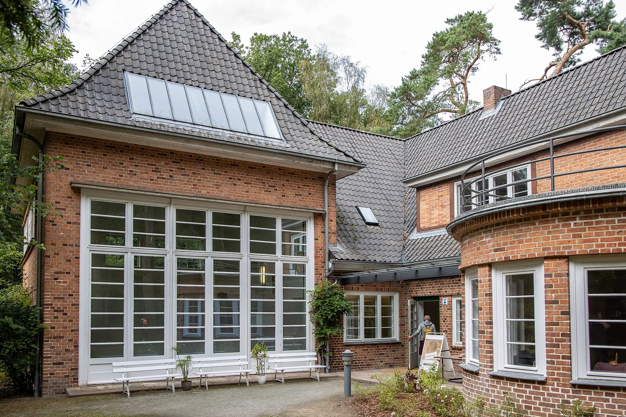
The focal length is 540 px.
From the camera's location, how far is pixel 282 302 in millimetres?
14125

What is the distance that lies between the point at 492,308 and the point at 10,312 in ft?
30.1

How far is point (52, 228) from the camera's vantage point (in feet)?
37.2

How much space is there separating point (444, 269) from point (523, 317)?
3.56 meters

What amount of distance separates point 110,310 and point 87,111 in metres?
4.37

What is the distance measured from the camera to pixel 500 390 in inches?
326

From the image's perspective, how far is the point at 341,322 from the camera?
1460 cm

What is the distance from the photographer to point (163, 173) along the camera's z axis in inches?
502

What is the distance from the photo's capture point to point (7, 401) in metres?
10.5

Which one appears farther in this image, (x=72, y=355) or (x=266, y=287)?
(x=266, y=287)

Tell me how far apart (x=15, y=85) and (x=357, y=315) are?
11.2 metres

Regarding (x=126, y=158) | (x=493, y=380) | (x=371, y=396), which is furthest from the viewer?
(x=126, y=158)

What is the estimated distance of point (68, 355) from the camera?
11.1 metres

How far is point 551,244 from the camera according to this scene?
783cm

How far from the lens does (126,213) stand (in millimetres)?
12320

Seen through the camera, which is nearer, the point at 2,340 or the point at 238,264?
the point at 2,340

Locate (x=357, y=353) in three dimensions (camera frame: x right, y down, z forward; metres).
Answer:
(1.25, 4.09, 15.30)

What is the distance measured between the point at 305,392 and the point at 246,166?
226 inches

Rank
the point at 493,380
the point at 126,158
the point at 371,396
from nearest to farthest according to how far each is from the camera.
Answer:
the point at 493,380
the point at 371,396
the point at 126,158

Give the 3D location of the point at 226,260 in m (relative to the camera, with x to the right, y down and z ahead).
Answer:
(-2.14, 1.28, 13.46)

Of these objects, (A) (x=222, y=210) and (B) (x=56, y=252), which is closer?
(B) (x=56, y=252)

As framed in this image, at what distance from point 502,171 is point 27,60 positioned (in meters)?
18.8

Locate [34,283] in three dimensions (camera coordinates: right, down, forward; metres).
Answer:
(-7.07, 1.91, 13.85)
